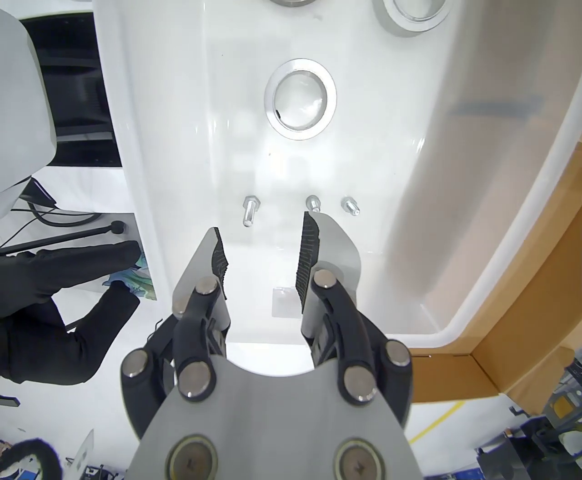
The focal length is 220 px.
Prompt: What distance is there between the point at (x=77, y=13) and the point at (x=282, y=269) in cm?
Response: 58.1 centimeters

Prompt: Please tell me the depth of the point at (x=473, y=97) as seen from the camera. Measure in cm.
Response: 13.1 centimeters

Prompt: Okay, how far behind the point at (x=203, y=359) does the point at (x=53, y=421) sit in cm?
Response: 210.0 centimeters

Prompt: depth of the point at (x=282, y=269)
Measure in cm.
Response: 24.0 centimeters

